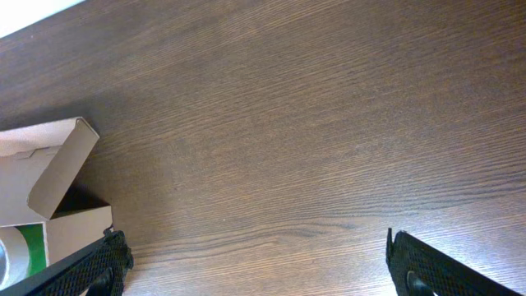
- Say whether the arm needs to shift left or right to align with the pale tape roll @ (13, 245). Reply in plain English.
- Left for the pale tape roll @ (13, 245).
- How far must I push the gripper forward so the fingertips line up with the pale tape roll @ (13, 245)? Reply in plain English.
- Around 186 mm to go.
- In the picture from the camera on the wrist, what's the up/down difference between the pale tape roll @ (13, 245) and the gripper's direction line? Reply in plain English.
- Around 189 mm down, I think.
